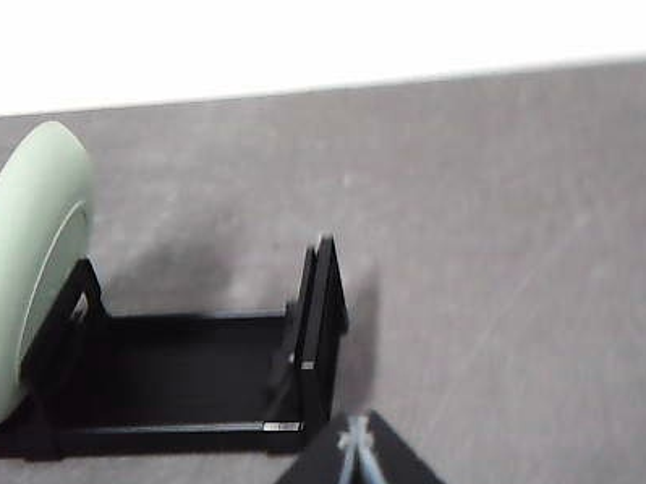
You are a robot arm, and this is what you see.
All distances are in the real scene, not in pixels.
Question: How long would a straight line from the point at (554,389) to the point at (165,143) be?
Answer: ~50 centimetres

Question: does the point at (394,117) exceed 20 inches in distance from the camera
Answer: Yes

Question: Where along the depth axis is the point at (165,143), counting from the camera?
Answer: ~78 centimetres

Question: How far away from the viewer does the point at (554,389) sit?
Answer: ~45 centimetres

